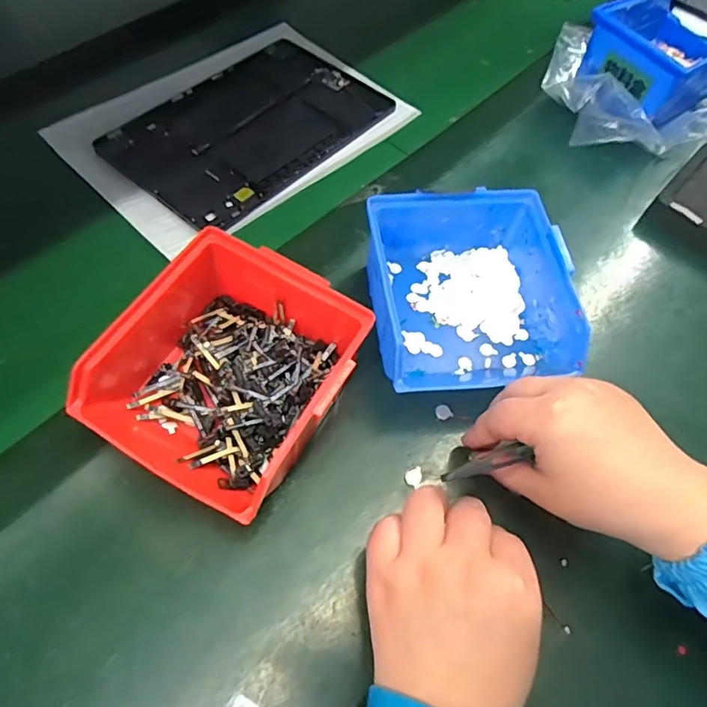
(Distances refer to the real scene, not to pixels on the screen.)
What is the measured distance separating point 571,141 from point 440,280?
22.2cm

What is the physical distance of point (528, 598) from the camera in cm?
23.1

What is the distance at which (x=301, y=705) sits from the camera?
0.869 feet

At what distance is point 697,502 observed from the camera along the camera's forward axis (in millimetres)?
247

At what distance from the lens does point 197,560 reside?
0.965 ft

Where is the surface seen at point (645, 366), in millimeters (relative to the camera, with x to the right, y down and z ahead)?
(211, 9, 385)

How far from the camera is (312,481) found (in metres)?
0.322

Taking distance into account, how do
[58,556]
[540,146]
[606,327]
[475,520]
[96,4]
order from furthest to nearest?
[96,4] > [540,146] > [606,327] > [58,556] > [475,520]

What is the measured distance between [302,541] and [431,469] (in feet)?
0.291

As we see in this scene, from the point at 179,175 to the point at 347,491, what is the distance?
305mm

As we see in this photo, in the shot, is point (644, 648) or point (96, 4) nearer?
point (644, 648)

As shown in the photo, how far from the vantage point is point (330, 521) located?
0.309 metres

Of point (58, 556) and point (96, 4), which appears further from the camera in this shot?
point (96, 4)

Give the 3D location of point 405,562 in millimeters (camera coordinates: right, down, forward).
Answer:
(24, 97, 248)

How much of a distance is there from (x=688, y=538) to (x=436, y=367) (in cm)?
17.3

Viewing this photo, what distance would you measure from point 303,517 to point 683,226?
0.377 meters

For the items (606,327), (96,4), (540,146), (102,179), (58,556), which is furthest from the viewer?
(96,4)

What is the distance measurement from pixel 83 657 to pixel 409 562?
6.81 inches

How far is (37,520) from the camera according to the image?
30.0cm

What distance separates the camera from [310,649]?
10.80 inches

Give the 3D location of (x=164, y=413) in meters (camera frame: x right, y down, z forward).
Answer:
(-0.115, 0.037, 0.326)

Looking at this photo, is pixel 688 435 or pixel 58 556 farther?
pixel 688 435

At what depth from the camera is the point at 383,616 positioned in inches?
9.49
